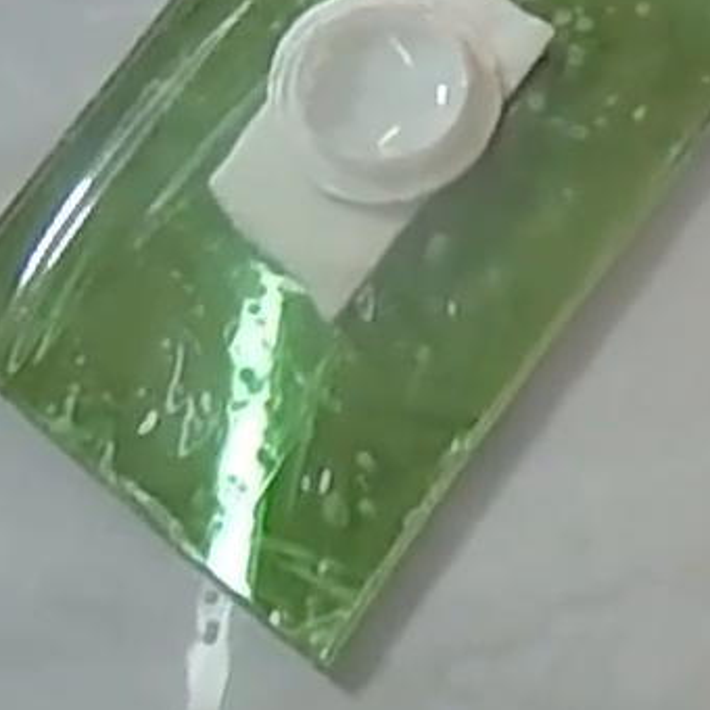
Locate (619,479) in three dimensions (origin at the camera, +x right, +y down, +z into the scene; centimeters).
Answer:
(3.0, 1.4, 17.3)

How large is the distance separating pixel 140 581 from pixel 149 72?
64mm

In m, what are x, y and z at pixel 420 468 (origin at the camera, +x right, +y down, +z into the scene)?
(0.008, 0.013, 0.173)

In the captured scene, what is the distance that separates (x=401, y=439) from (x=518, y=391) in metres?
0.015

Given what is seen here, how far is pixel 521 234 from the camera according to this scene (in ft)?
0.586

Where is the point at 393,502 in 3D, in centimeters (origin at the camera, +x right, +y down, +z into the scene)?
(0.4, 1.7, 17.3)

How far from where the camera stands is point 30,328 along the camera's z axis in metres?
0.181

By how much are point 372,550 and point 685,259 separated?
0.051 m

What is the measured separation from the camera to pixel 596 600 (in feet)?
0.560

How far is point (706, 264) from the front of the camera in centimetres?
17.8

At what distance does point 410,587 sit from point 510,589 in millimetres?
11

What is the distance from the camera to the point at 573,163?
0.590 feet

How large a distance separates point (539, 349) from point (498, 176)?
0.072 feet

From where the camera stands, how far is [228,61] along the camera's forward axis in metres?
0.187

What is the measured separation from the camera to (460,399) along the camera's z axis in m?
0.175

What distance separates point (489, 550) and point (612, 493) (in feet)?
0.051

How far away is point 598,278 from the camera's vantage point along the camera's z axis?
0.584 ft

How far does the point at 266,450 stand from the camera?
17.4 centimetres
